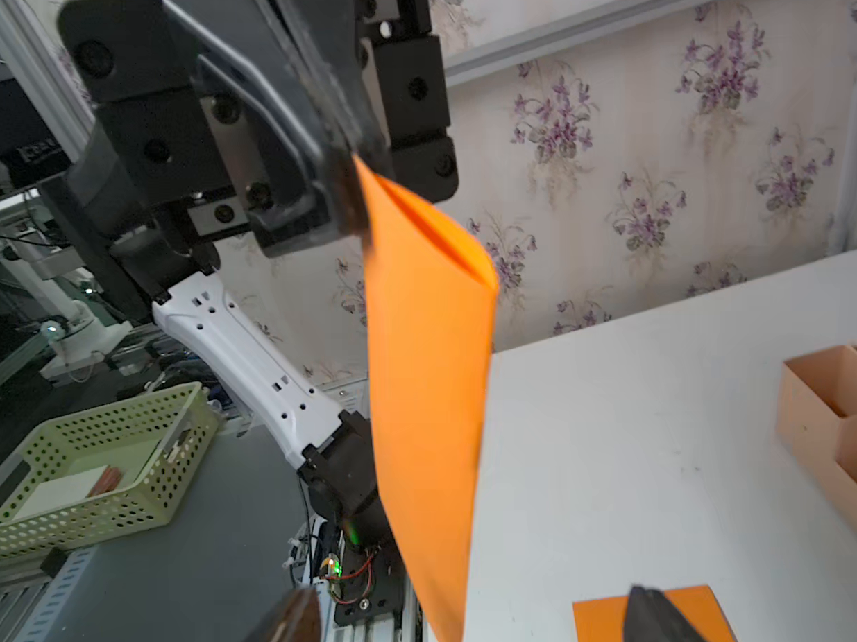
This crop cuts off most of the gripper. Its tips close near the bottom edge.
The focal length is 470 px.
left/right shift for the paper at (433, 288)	left 0.2 inches
